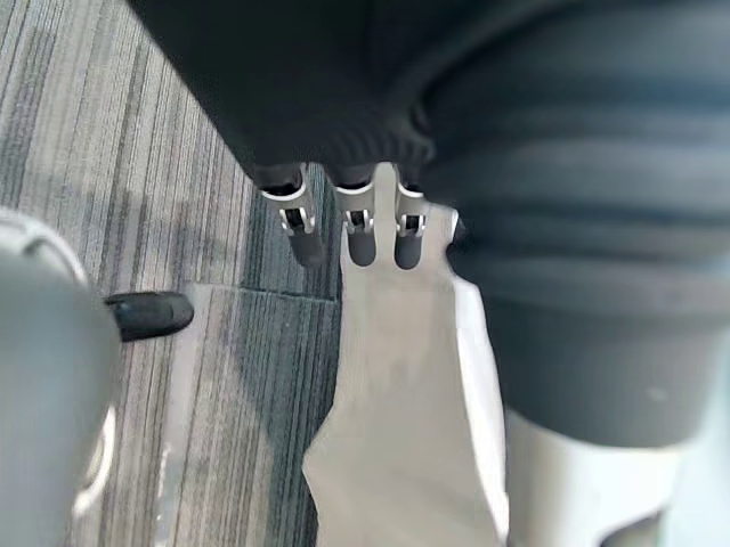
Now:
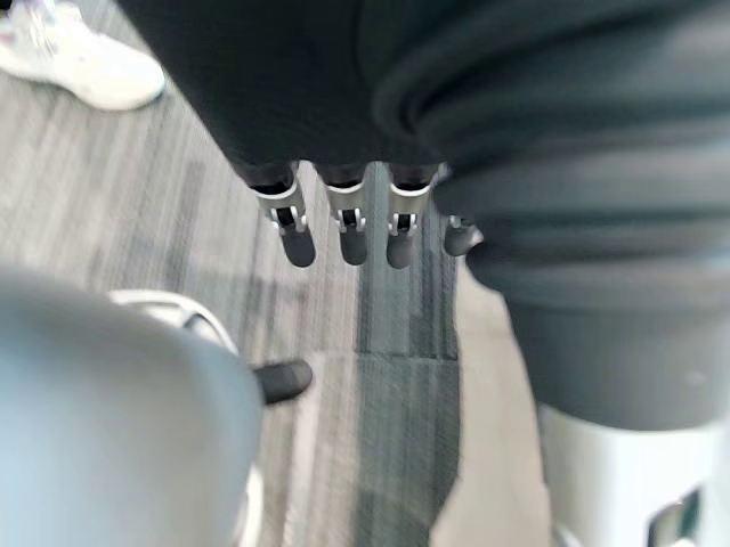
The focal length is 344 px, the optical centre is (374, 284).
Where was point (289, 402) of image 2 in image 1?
[165, 337]
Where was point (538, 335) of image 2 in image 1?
on the gripper
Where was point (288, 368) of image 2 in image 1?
[162, 299]
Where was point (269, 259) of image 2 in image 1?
[141, 171]
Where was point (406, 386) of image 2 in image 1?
[299, 324]
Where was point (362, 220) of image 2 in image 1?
moved
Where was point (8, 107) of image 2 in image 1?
out of view
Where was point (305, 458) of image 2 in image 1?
[181, 396]
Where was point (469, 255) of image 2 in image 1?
on the gripper
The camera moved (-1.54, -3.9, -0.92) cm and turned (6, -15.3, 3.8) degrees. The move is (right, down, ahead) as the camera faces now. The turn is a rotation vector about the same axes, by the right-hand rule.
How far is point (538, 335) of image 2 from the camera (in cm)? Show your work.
Same point in image 1: it moves with the camera, so can't triangulate
Depth: about 7.5 cm
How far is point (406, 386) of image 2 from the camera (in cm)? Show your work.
Same point in image 1: (299, 324)
Lens distortion: small
With the camera's turn undone = (299, 324) rotated by (-6, 15.3, -3.8) degrees = (396, 362)
Disparity in y = 362 - 386 = -24 px
Pixels from centre = 362 - 284 = 78 px
Depth = (focal length * move down - pixels from centre * move ahead) / disparity = (344 * (-3.9) - 78 * (-0.92)) / (-24) = (-1341.6 - (-71.76)) / (-24) = -1269.84 / (-24) = 52.9 cm
